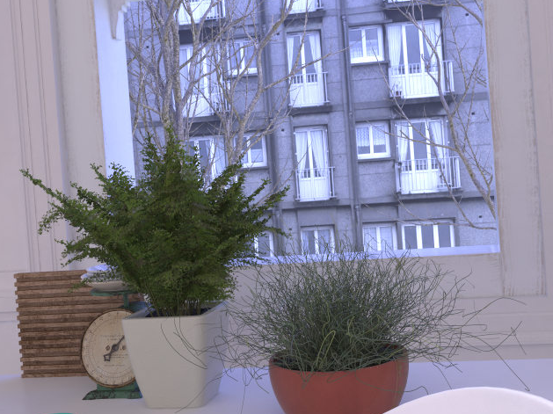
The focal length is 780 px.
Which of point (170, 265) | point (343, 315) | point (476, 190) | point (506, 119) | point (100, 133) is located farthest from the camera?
point (476, 190)

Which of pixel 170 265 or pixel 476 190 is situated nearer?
pixel 170 265

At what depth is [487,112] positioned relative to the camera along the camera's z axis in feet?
16.6

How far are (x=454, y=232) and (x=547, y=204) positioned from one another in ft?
11.1

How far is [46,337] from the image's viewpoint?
71.6 inches

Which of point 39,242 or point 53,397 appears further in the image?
point 39,242

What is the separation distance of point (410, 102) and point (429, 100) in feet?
0.43

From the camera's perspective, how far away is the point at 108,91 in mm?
2172

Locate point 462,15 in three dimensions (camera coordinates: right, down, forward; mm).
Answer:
(1229, -1272, 5054)

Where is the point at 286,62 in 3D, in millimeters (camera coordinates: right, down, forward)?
(68, -996, 5365)

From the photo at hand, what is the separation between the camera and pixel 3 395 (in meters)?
1.69

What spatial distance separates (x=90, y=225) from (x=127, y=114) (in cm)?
92

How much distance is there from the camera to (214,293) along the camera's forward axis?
4.91 feet

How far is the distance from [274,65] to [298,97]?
277 mm

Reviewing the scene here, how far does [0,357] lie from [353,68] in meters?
3.57

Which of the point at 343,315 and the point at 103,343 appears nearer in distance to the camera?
the point at 343,315

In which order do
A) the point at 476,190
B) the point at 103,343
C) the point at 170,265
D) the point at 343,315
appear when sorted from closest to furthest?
the point at 343,315 < the point at 170,265 < the point at 103,343 < the point at 476,190

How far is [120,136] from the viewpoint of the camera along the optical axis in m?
2.23

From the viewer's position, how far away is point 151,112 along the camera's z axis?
5.62m

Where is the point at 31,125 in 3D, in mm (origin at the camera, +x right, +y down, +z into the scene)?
(-650, -219, 2132)

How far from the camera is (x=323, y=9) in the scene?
528cm

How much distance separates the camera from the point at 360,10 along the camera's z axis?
5.22m

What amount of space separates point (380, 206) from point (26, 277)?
368 centimetres
